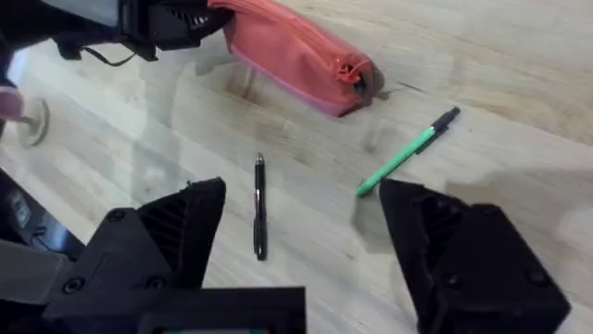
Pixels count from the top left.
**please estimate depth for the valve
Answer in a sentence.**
I can't answer that: there isn't a valve in the photo.

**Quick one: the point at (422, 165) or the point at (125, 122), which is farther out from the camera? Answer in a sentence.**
The point at (125, 122) sits farther back.

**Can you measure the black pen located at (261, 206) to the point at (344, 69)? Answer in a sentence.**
It's about 21.6 cm.

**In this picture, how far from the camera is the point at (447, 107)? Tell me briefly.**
Roughly 37.0 cm.

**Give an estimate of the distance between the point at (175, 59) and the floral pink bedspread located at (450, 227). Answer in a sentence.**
I can't tell, because I don't see any floral pink bedspread.

